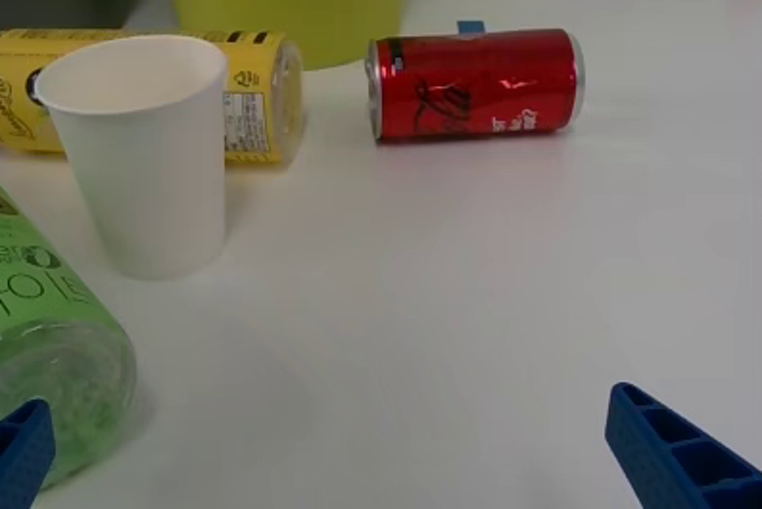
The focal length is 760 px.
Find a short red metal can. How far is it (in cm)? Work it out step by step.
Pixel: (475, 81)
Opposite edges: (368, 93), (585, 78)
Span in the image = √((585 − 368)² + (93 − 78)²) = 218 px
True span ≈ 10.8 cm
Distance = focal length × true span / span in the image = 760 × 10.8 / 218 = 37.7 cm
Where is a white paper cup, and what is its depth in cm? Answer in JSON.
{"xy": [148, 150], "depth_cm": 26.7}
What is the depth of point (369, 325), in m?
0.281
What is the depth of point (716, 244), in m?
0.314
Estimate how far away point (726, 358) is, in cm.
26.0
